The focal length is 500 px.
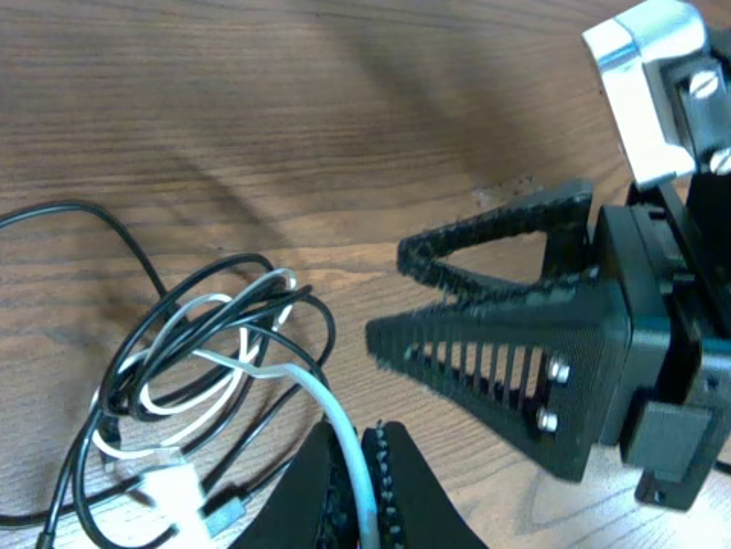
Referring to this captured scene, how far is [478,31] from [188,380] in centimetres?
37.3

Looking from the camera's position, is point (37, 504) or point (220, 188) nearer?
point (37, 504)

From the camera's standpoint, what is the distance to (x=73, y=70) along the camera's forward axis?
0.280 m

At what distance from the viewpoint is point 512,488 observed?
383mm

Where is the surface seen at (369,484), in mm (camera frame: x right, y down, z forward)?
(1, 32, 76)

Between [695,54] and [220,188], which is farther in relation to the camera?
[220,188]

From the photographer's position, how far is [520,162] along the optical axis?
0.435 meters

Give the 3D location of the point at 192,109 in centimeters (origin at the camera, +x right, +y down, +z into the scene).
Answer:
(-10.9, -10.4, 30.9)

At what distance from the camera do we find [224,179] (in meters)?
0.312

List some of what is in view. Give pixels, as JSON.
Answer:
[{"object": "white cable", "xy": [326, 404]}]

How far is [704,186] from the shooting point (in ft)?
0.494

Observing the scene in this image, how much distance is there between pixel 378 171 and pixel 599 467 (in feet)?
1.044

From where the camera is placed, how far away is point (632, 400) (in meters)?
0.132

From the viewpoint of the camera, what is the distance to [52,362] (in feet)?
0.841

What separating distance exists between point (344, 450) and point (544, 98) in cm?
45.9

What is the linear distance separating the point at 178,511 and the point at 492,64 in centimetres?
41.7

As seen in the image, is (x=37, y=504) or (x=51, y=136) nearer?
(x=37, y=504)

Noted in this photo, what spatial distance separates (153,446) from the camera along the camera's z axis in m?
0.273
